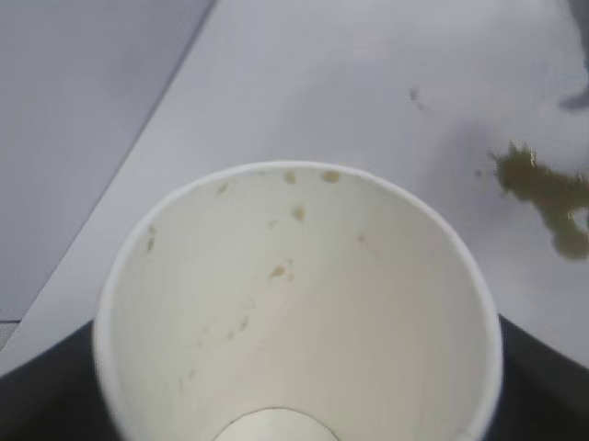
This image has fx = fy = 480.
Input: Is the point at (289, 28) nearer to the point the photo was taken from than the point at (468, 188)? True or false?
Output: false
Input: does the point at (458, 286) sit closer to the lens than the point at (40, 273) does
True or false?
Output: true
Input: depth check: the point at (3, 108) vs the point at (347, 64), which is farther
Output: point at (347, 64)
Input: what is distance between the point at (40, 273) and the point at (468, 188)
Use inches. Leave out the unit.
Output: 11.6
Input: does the point at (554, 100) sit further than 20 inches away from the lens
True or false?
Output: false
Input: Distance of the point at (3, 108) relative to the point at (289, 28) in inches? Leave out the unit.
Output: 7.4
